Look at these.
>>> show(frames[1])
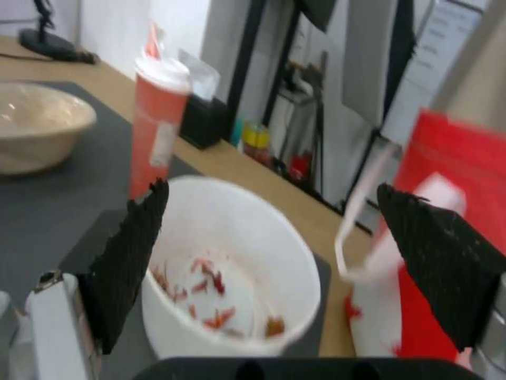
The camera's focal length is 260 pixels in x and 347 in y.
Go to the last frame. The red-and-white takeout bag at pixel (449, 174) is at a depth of 7.8 inches.
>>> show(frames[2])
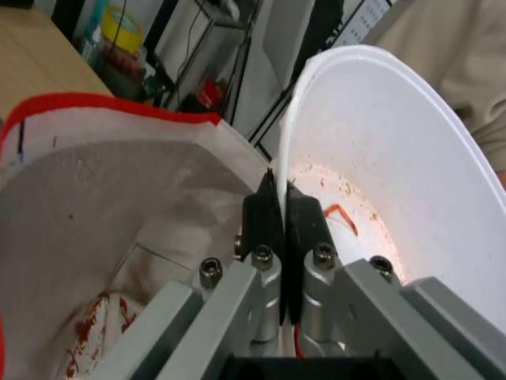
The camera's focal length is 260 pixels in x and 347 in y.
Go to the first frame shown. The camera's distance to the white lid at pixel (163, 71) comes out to 14.1 inches.
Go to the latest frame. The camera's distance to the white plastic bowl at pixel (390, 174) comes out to 8.5 inches.
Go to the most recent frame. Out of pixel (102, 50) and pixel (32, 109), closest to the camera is pixel (32, 109).
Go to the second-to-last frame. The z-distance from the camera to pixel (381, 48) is 54.3 inches.
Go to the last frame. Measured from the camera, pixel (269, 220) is 4.2 inches away.
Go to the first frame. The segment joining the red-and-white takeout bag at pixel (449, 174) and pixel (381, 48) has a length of 55.8 inches.
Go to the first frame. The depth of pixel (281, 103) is 69.7 inches.
